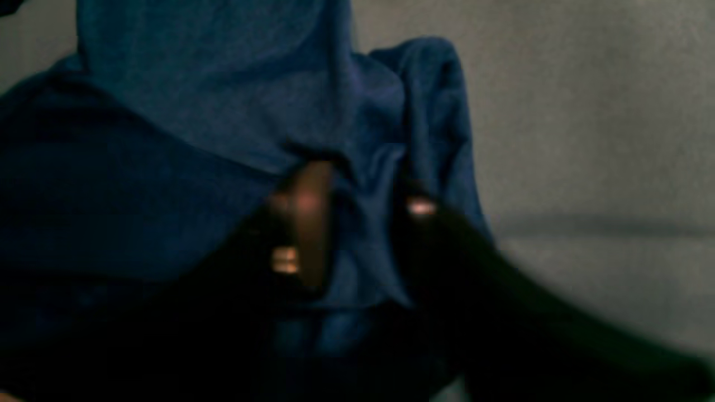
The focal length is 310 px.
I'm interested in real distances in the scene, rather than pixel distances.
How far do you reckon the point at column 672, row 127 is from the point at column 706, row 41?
about 3.1 cm
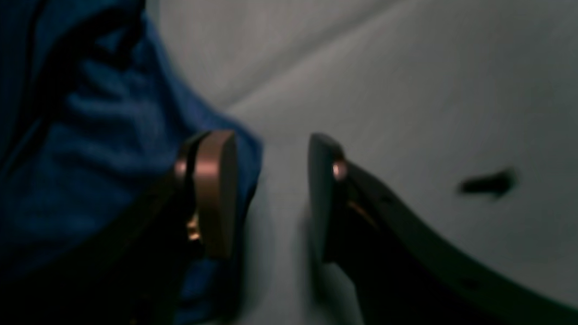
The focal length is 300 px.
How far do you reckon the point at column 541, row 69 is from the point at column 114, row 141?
about 22.4 cm
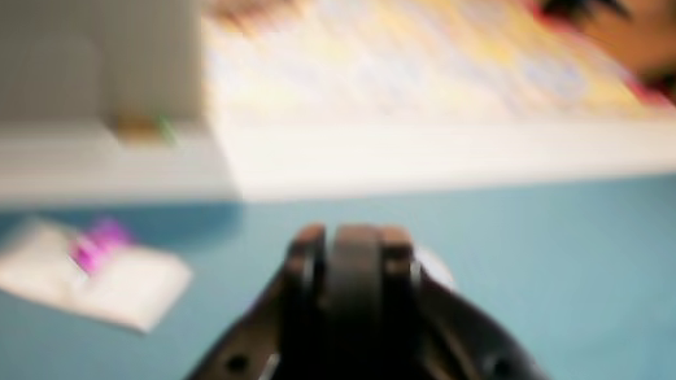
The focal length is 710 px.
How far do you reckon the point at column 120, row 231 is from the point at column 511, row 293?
about 29.1 cm
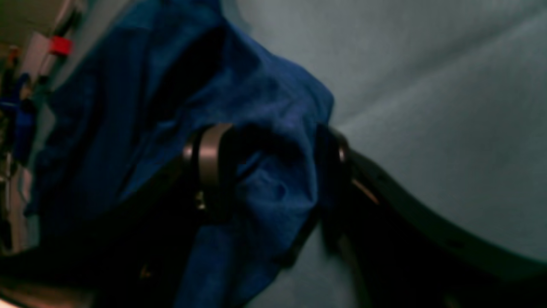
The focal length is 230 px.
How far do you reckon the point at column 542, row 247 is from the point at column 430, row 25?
about 10.0 cm
